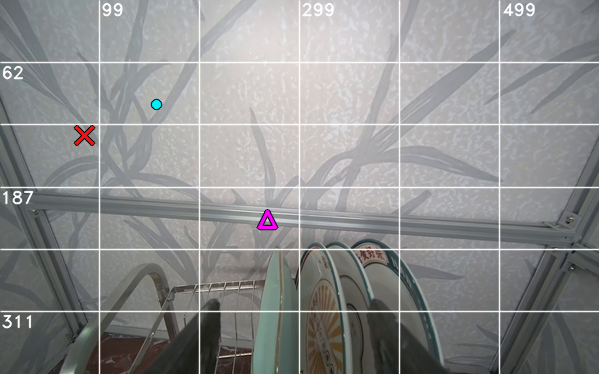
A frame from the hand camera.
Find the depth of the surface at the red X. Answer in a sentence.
It's about 47.0 cm away.
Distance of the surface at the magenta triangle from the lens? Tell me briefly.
Close to 46.6 cm.
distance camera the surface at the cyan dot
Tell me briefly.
Roughly 43.5 cm from the viewpoint.
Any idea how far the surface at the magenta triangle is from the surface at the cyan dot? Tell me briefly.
approx 32.3 cm
